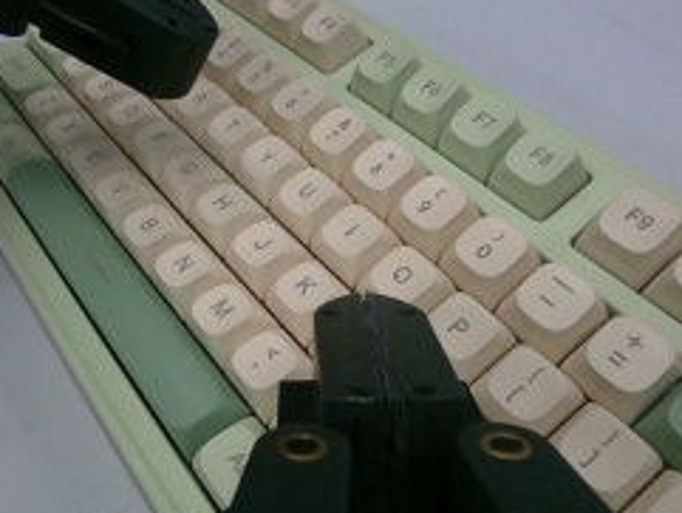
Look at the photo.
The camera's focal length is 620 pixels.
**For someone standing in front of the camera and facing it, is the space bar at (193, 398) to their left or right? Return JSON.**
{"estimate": "right"}

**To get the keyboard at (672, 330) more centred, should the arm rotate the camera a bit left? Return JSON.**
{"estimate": "no"}

